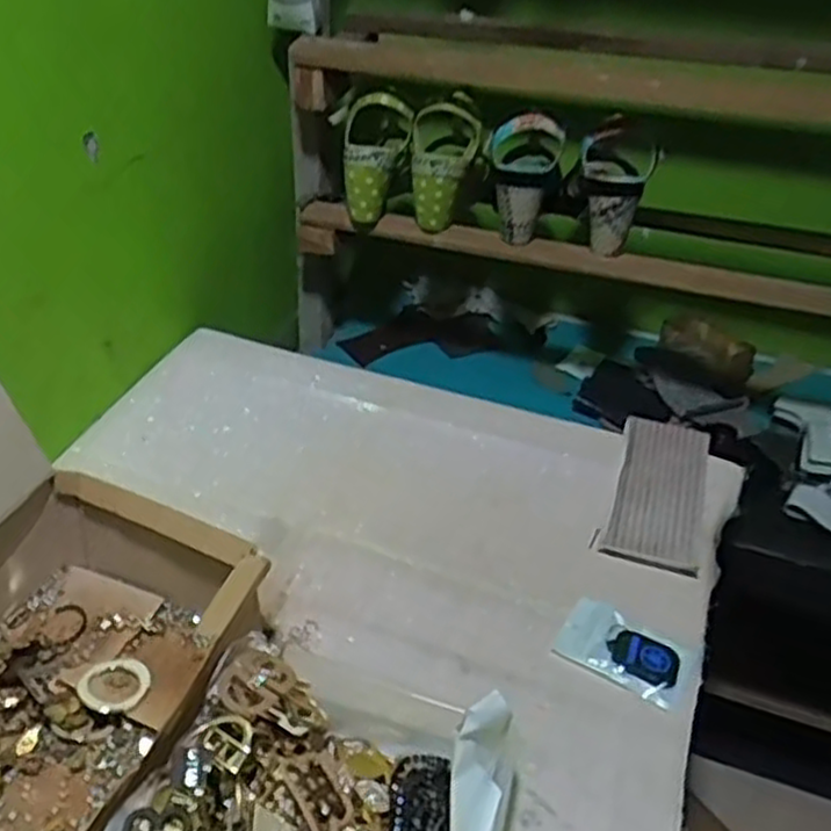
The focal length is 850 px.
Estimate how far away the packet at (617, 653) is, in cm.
66.9
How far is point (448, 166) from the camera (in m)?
0.940
